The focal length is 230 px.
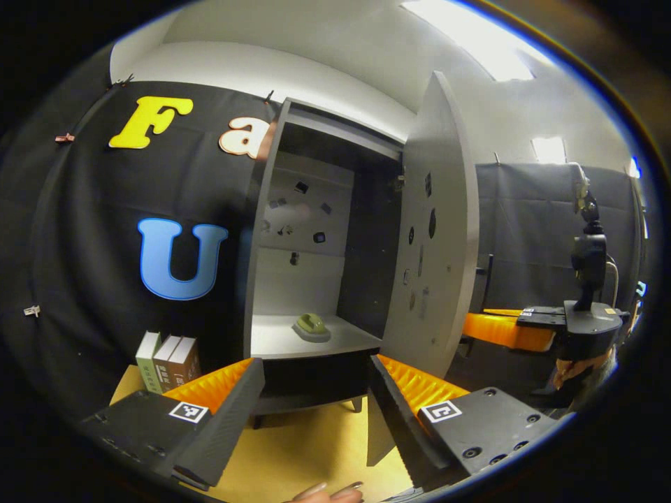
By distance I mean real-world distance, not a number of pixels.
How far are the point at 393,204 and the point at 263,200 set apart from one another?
0.393 metres

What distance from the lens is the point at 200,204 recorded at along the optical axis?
69.6cm

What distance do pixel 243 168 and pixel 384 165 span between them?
0.549 metres

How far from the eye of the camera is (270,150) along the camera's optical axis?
385 mm

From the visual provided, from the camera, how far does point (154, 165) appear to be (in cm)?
55.8

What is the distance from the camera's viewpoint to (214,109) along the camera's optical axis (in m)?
0.688

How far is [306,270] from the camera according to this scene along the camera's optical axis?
0.763 metres

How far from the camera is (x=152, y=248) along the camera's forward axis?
1.916ft

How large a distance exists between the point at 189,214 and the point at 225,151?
32.7 centimetres

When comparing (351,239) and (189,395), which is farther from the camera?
(351,239)

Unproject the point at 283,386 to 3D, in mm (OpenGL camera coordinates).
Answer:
(-132, -418, -493)

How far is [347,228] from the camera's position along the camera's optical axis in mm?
833

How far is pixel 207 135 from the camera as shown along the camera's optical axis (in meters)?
0.686

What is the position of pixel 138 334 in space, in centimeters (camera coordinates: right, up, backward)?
(-71.0, -34.8, -52.6)

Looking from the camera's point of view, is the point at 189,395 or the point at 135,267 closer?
the point at 189,395

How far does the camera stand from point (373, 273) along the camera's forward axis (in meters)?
0.684

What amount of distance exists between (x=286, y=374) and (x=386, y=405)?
585 millimetres

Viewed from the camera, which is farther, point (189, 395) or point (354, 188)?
point (354, 188)

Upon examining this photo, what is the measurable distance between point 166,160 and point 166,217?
0.837ft

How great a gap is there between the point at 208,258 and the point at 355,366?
0.673 metres

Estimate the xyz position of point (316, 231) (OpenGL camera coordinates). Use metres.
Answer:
(-0.066, 0.079, -0.775)
